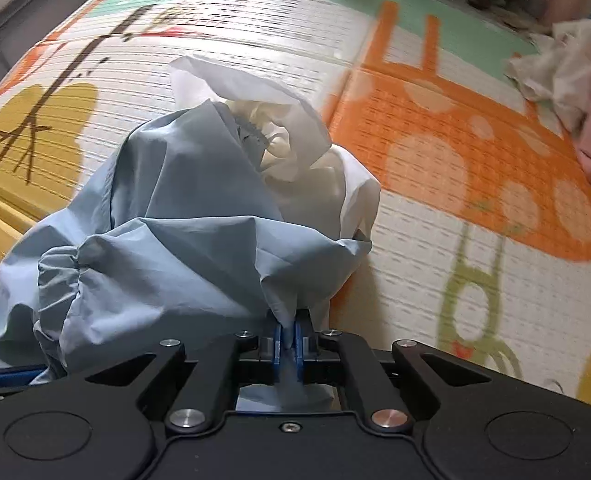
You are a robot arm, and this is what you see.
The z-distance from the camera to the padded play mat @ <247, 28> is 14.4 in.
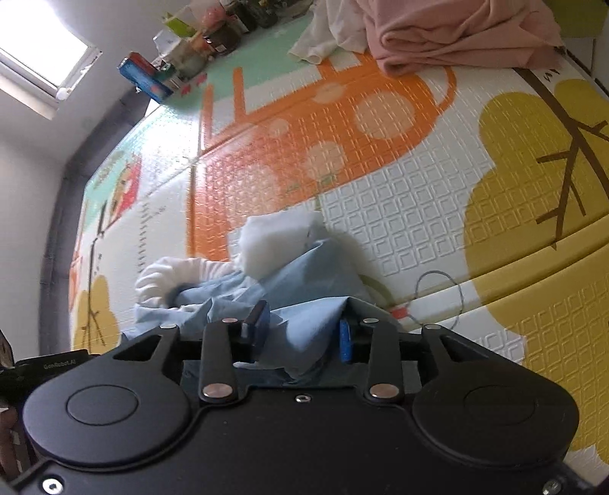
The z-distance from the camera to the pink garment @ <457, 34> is 8.3 in.
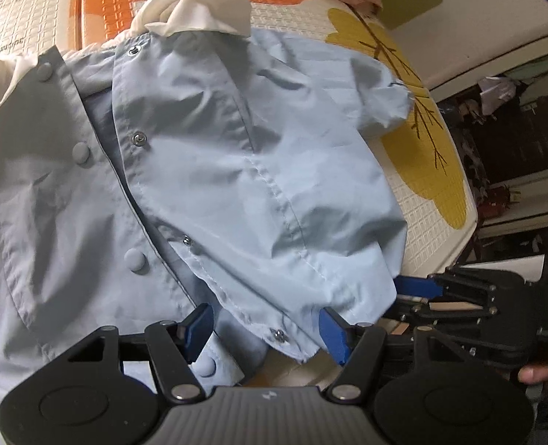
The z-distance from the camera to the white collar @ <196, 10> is 6.6 in.
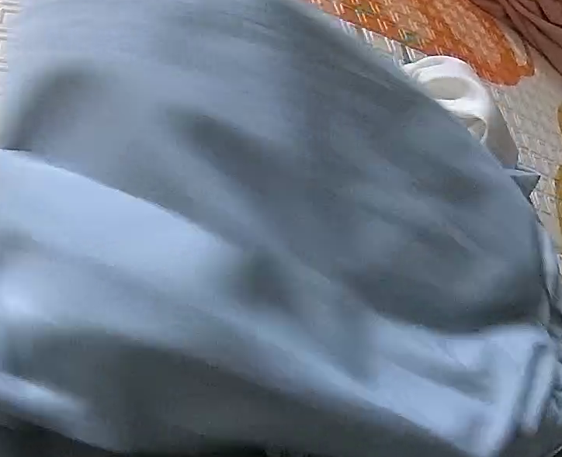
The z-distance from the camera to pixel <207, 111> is 4.3 in.
